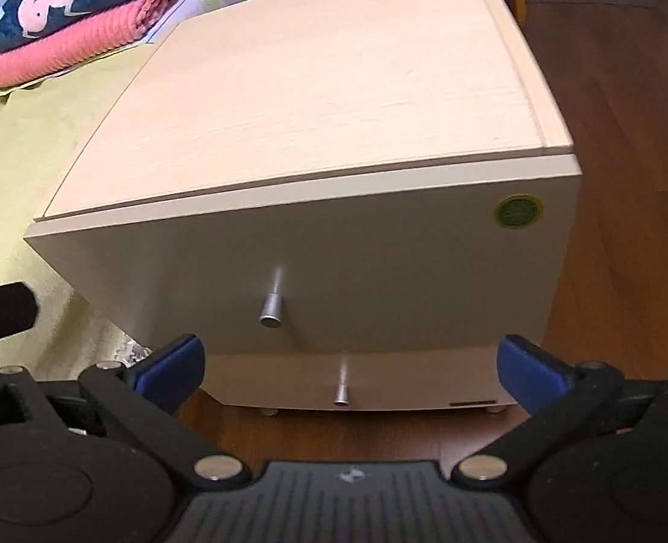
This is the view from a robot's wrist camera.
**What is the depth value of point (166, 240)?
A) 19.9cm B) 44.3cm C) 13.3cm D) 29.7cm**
D

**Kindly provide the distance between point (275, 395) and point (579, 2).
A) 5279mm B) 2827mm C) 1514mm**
C

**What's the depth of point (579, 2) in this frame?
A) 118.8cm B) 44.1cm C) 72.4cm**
A

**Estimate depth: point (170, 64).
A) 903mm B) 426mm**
B

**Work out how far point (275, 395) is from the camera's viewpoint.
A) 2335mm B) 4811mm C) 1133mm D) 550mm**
D

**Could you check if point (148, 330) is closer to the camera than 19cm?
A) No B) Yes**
A

